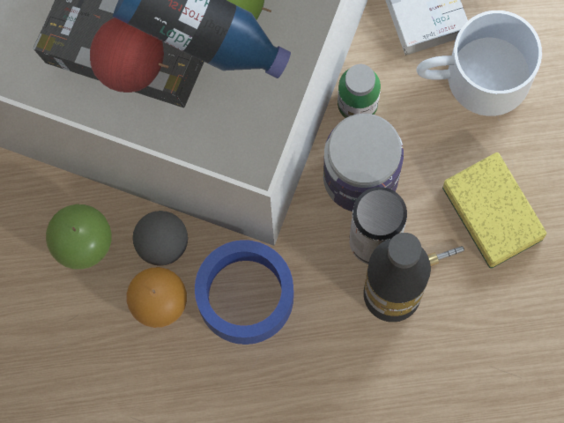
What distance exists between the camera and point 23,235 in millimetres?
1803

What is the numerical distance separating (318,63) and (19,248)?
1.321 feet

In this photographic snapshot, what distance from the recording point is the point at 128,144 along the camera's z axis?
1595 mm

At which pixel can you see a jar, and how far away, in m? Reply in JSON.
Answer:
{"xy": [361, 158], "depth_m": 1.696}

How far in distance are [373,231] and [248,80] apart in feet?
0.869

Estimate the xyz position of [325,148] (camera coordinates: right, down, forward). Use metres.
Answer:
(0.043, -0.063, 1.718)

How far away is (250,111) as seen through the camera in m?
1.826

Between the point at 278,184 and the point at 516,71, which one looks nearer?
the point at 278,184

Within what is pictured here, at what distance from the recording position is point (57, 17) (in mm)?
1808

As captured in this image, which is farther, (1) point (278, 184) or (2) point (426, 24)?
(2) point (426, 24)

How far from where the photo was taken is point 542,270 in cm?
178.7

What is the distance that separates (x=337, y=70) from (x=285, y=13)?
97 millimetres

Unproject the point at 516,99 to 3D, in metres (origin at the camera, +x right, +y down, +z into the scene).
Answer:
(0.243, -0.116, 1.787)

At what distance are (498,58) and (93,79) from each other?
431 millimetres

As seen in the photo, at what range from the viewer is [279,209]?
1.713 meters

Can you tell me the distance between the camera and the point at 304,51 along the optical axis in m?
1.841

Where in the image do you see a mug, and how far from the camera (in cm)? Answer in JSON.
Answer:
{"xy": [490, 63], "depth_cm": 183.4}

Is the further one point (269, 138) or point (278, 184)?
point (269, 138)

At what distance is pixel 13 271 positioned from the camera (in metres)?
1.794
